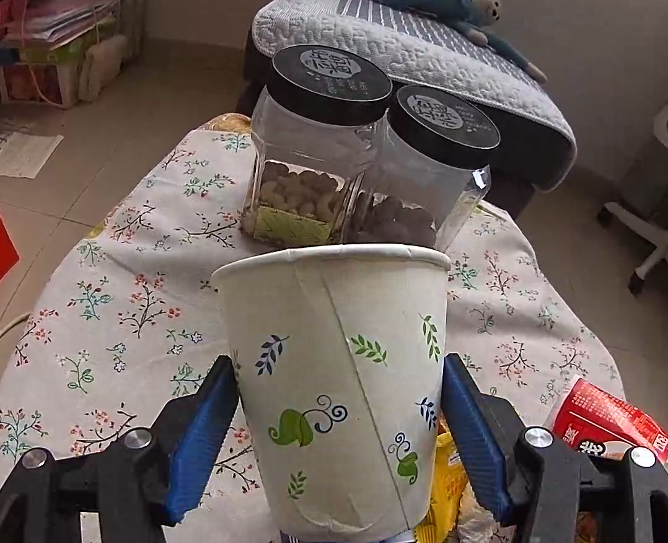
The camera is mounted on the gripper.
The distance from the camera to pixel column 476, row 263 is 0.395 m.
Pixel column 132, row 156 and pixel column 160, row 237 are 0.579 m apart.
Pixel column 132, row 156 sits 0.754 m from the camera.
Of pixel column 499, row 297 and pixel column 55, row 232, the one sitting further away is pixel column 55, row 232.
